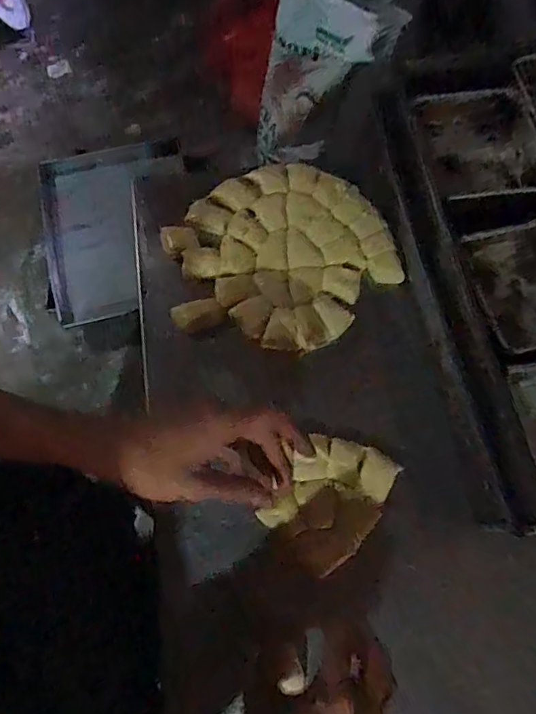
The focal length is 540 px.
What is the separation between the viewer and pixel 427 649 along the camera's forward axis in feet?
1.538

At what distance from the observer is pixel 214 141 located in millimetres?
1666

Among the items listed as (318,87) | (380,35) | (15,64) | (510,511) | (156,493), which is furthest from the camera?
(15,64)

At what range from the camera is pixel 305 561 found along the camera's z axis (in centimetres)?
48.5

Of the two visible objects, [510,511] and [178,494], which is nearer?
[178,494]

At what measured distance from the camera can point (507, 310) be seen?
504mm

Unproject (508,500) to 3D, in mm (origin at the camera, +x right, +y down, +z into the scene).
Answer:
(201, 120, 468)

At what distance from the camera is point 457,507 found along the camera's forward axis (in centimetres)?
49.4

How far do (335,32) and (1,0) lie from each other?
1.109 meters

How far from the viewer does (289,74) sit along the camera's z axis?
1.110m

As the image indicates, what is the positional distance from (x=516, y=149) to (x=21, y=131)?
4.906 ft

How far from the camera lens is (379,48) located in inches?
37.71

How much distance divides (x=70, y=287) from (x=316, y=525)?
1180 mm

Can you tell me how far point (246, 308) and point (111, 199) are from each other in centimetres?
106.1

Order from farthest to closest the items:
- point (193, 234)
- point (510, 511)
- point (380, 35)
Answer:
point (380, 35) → point (193, 234) → point (510, 511)

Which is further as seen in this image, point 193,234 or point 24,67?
point 24,67

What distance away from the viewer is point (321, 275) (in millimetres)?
548

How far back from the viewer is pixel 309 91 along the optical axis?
1.094m

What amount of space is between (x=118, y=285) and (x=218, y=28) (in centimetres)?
84.3

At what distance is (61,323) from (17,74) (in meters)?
0.805

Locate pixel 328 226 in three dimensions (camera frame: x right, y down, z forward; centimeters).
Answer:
(6.1, -13.5, 56.1)

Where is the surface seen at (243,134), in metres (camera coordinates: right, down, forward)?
(-0.075, -0.676, 1.636)

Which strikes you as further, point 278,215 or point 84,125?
point 84,125
